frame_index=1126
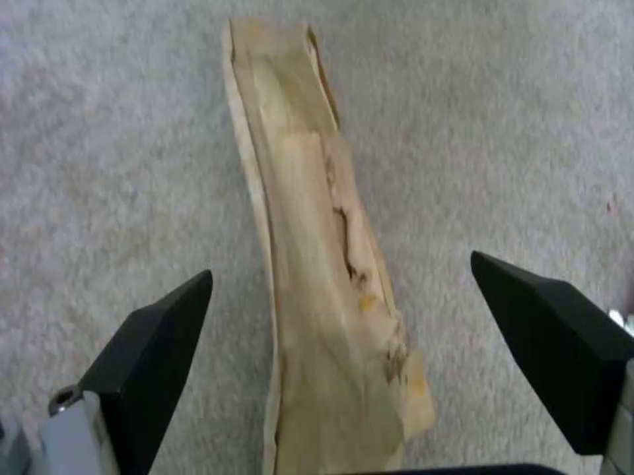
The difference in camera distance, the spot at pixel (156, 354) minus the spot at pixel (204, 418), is -6 centimeters.
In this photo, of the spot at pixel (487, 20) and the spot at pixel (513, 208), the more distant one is the spot at pixel (487, 20).
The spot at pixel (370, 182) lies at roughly 20 centimeters from the camera.
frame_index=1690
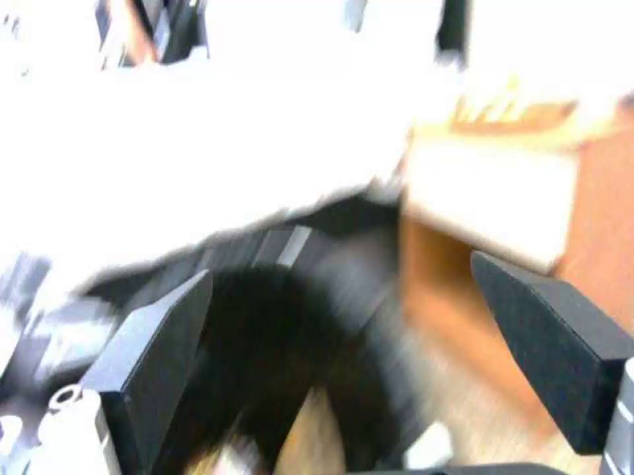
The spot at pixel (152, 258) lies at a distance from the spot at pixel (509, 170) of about 68 centimeters.
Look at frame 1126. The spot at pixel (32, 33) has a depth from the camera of 17 centimeters.
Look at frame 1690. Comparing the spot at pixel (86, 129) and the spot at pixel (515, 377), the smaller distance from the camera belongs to the spot at pixel (86, 129).
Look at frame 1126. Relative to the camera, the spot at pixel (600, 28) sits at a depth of 30 centimeters.
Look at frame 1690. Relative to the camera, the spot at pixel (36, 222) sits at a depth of 55 centimeters.
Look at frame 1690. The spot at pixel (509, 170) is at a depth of 57 centimeters.
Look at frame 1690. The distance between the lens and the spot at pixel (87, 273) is 59 centimeters.
